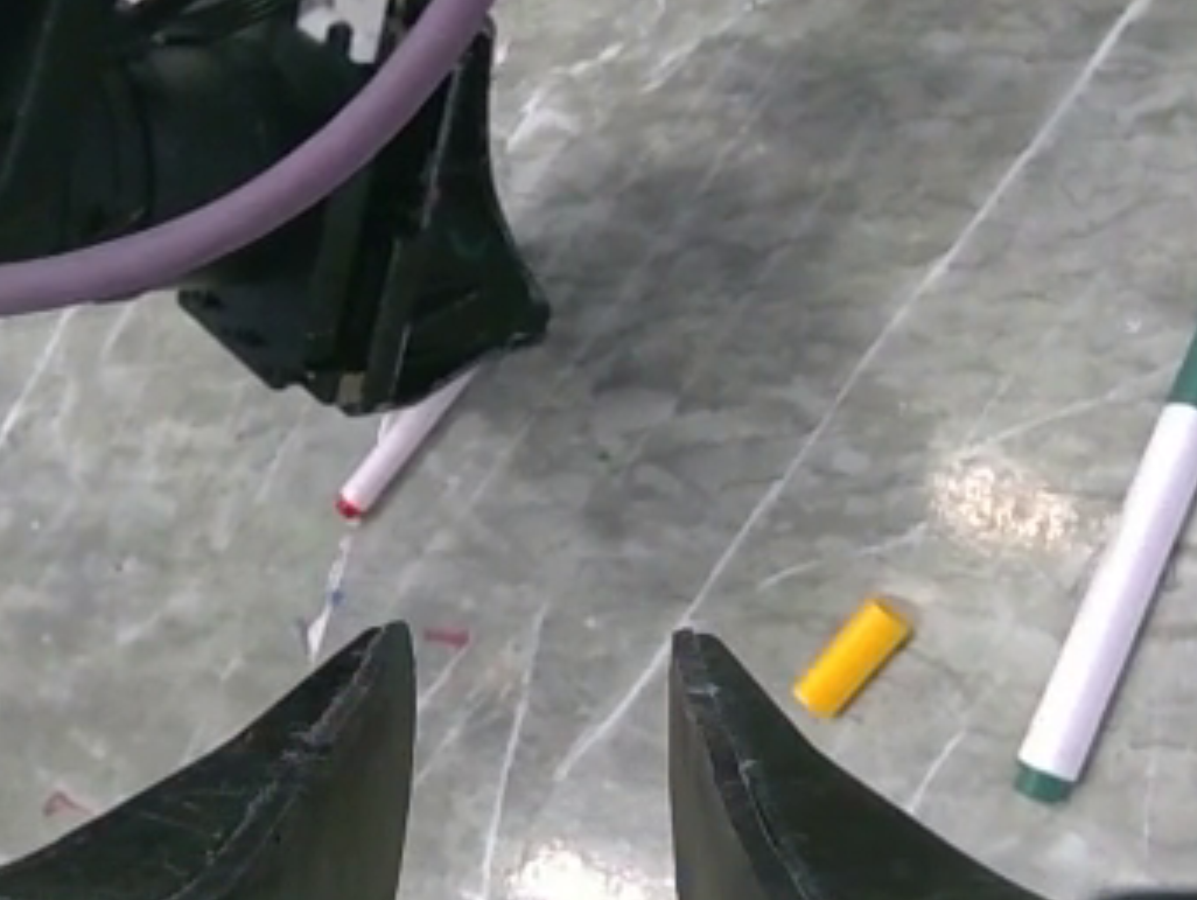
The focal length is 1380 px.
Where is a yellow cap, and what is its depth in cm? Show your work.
Pixel: (880, 625)
Endpoints: (807, 707), (895, 611)
Size in pixels = √((895 - 807)² + (707 - 611)²) = 130 px
True size ≈ 3.1 cm
Depth = focal length × true size / size in pixels = 1380 × 3.1 / 130 = 32.9 cm
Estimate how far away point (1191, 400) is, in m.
0.303
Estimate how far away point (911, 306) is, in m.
0.349
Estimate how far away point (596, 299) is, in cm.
39.9
